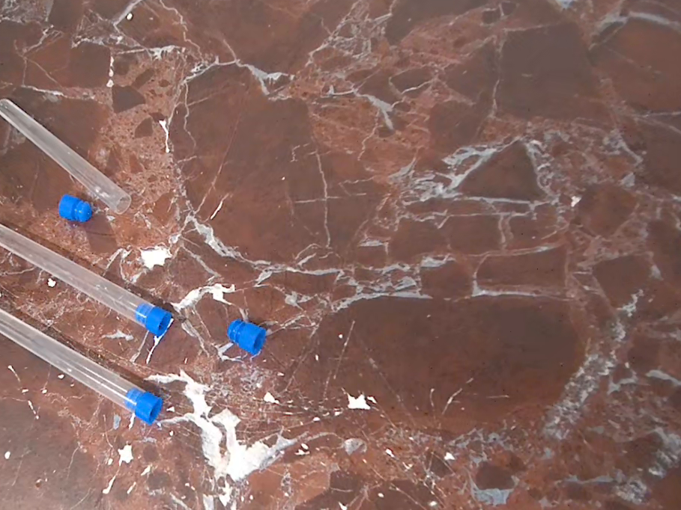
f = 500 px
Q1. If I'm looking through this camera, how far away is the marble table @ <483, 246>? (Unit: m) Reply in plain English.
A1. Depth: 0.345 m.

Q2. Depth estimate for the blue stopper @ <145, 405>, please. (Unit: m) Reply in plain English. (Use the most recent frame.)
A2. Roughly 0.281 m from the viewpoint.

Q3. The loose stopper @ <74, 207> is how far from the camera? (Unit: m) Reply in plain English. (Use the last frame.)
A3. Maybe 0.326 m.

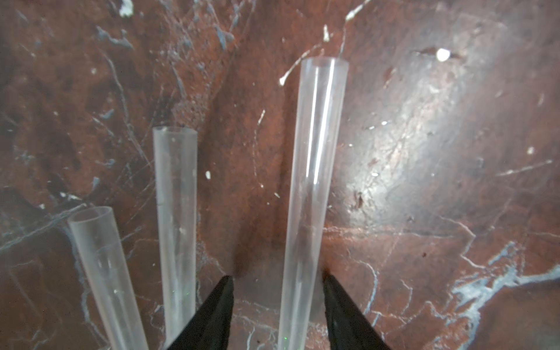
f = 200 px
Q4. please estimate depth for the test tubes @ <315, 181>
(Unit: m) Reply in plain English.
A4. Somewhere near 0.082 m.

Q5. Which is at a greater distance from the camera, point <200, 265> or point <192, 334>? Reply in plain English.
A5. I'd go with point <200, 265>.

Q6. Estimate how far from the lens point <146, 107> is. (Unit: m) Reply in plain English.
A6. Depth: 0.081 m.

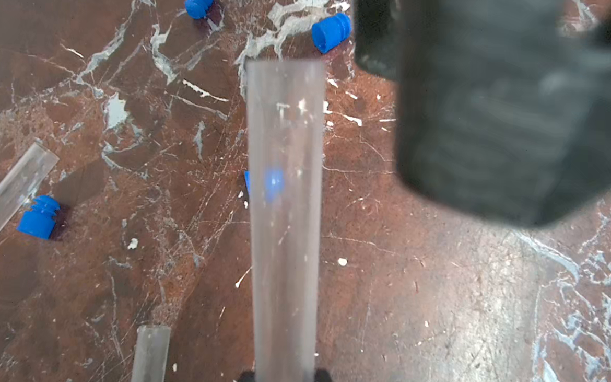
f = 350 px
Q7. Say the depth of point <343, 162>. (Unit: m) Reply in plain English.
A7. Its depth is about 0.196 m.

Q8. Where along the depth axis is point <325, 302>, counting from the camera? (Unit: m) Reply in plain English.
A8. Estimated at 0.179 m.

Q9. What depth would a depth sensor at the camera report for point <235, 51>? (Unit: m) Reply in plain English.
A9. That's 0.215 m.

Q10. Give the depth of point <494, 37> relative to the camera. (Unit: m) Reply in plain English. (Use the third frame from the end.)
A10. About 0.400 m from the camera.

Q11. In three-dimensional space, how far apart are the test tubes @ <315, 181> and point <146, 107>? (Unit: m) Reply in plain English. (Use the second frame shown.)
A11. Approximately 0.076 m.

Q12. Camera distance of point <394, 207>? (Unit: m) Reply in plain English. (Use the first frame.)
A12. It's 0.352 m away.

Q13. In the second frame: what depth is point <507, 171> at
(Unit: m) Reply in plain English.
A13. 0.076 m or so.

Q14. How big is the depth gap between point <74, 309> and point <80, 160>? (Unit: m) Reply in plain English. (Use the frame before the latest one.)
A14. Approximately 0.028 m.

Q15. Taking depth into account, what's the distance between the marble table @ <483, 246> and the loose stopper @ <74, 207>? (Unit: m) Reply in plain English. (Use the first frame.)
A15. I get 0.265 m.

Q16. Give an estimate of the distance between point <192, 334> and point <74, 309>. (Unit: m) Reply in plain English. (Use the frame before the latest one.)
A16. Just about 0.116 m.

